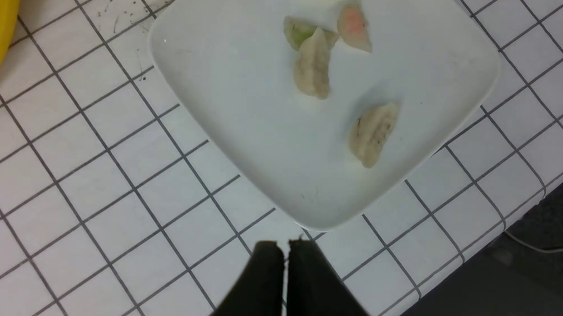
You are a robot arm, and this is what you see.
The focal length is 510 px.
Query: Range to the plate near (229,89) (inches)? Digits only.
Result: 17
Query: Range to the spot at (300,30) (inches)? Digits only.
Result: 17
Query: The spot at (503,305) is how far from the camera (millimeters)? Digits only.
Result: 670
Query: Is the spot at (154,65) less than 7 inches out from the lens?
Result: no
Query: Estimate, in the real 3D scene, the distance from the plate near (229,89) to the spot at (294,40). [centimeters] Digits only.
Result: 7
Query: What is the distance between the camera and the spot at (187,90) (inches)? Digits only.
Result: 16
